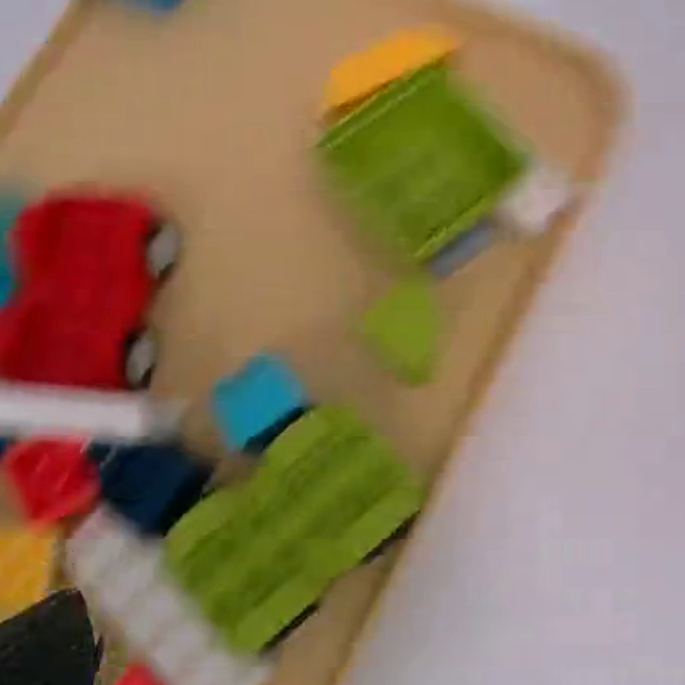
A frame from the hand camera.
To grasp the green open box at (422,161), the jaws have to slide right.
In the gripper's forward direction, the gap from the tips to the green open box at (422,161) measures 8.2 in.
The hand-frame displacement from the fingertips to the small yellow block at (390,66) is 0.1 in to the left, 3.2 in up and 9.1 in forward.
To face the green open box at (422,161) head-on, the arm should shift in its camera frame up.
